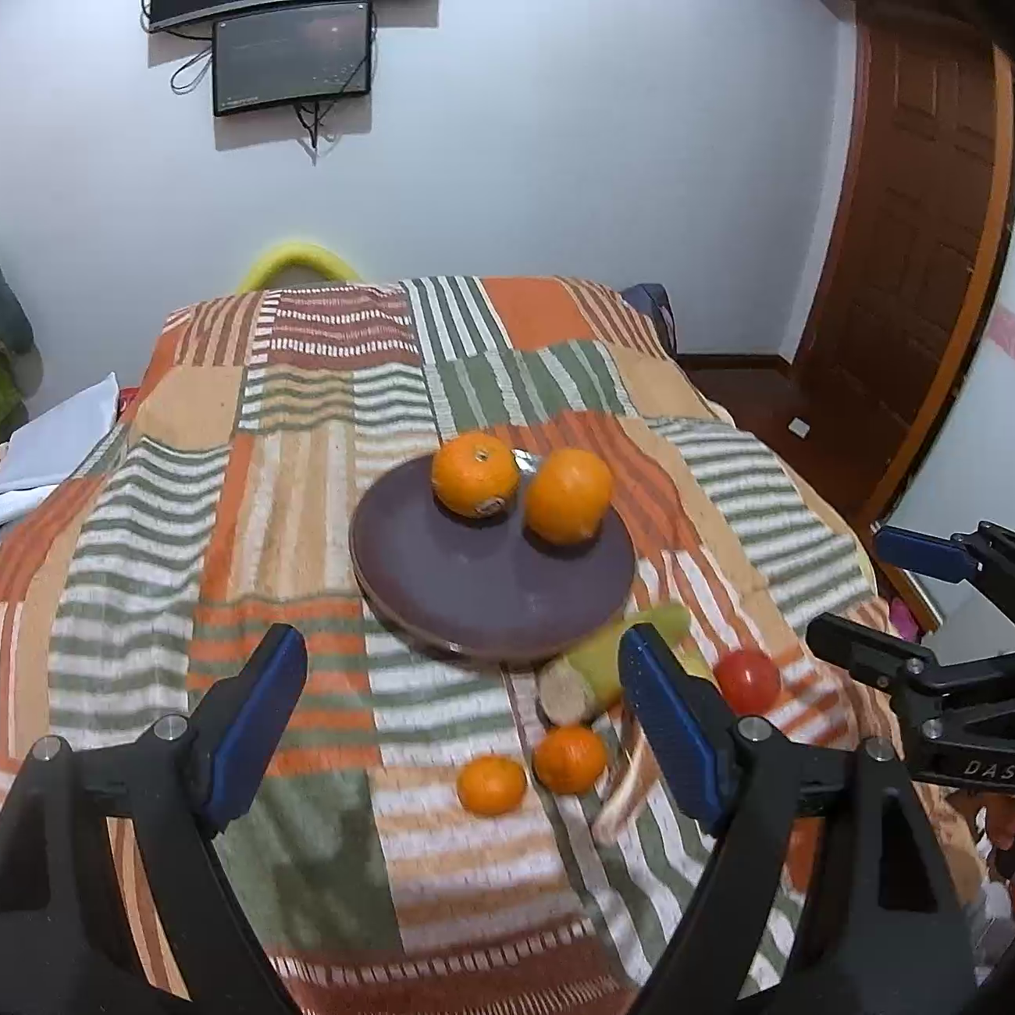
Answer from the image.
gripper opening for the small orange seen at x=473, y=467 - 6.1 cm
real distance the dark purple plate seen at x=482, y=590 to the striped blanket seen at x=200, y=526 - 21.3 cm
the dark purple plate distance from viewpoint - 30.0 cm
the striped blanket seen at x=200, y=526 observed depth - 31.9 cm
